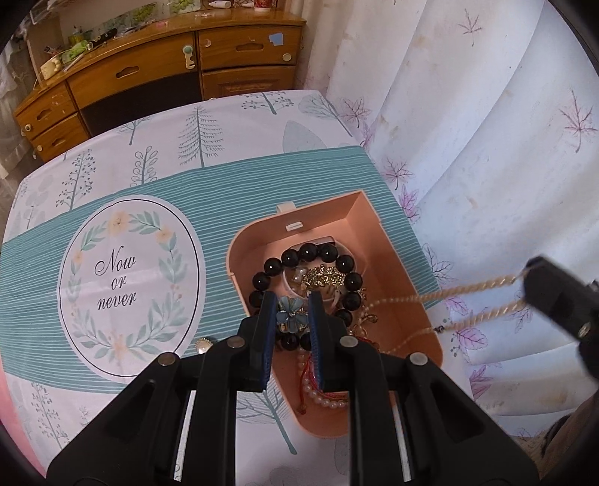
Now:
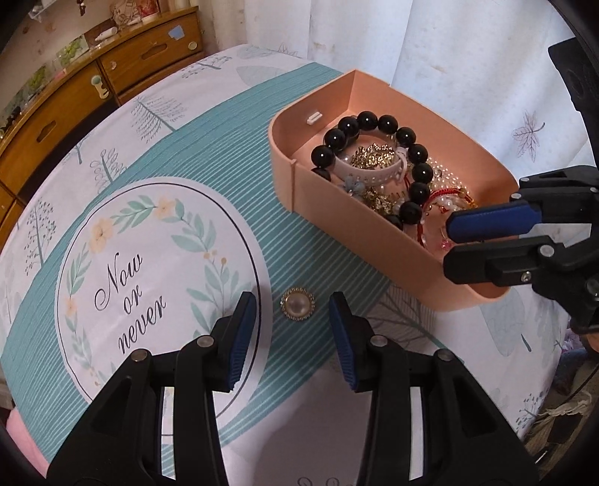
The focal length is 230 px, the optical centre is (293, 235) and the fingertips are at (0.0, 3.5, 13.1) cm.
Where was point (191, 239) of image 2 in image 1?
[169, 269]
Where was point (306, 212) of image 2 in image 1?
[242, 298]
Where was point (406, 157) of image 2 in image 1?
[339, 299]
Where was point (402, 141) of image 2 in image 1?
[347, 284]
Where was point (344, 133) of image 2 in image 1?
[298, 257]
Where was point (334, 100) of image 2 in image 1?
[325, 214]
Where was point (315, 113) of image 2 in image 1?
[296, 223]
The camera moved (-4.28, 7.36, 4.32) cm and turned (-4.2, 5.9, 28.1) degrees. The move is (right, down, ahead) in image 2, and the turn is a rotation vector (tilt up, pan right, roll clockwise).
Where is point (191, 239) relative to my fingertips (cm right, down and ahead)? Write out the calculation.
Same point in image 1: (169, 269)
Lens distortion: too large to triangulate
Depth ≈ 14.5 cm
Right of the camera ≈ -6.9 cm
Down from the camera ≈ 0.3 cm
From the fingertips = (right, down, depth) - fingertips = (-6.9, 0.3, 14.5) - (0.0, 3.5, 13.1) = (-6.9, -3.2, 1.4) cm
If I closed now, would that point be between the fingertips? no
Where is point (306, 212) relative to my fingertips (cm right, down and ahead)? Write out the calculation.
Same point in image 1: (242, 298)
Lens distortion: small
Corrected for the turn = (242, 298) rotated by (4.2, -5.9, -28.1) degrees = (251, 304)
Shift in y = 304 - 212 = 92 px
Pixels from centre = 304 - 235 = 69 px
Depth = (focal length · move down - pixels from centre · move ahead) / shift = (230 · 7.36 - 69 · 4.32) / 92 = (1692.8 - 298.08) / 92 = 1394.72 / 92 = 15.2 cm
Right of the camera = (x - centre x) · depth / focal length = (306 - 293) · 15.2 / 230 = 0.9 cm
Down from the camera = (y - centre y) · depth / focal length = (212 - 235) · 15.2 / 230 = -1.5 cm
From the fingertips = (right, down, depth) - fingertips = (0.9, -1.5, 15.2) - (0.0, 3.5, 13.1) = (0.9, -5.0, 2.1) cm
If I closed now, would that point be between the fingertips? no
